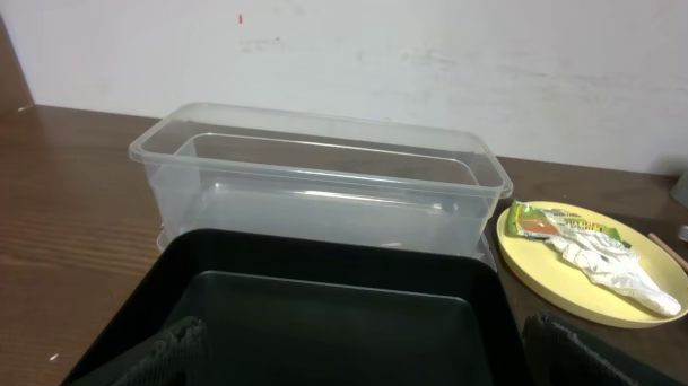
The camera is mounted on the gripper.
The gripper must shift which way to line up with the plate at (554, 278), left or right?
right
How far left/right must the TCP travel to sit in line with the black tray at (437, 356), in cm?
right: 5.6 cm
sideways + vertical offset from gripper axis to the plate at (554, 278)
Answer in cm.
right: 19.0 cm and down: 15.6 cm
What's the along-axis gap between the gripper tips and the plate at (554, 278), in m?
0.225 m
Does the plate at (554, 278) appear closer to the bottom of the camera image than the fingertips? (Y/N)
N
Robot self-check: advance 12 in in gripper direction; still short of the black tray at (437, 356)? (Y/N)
N
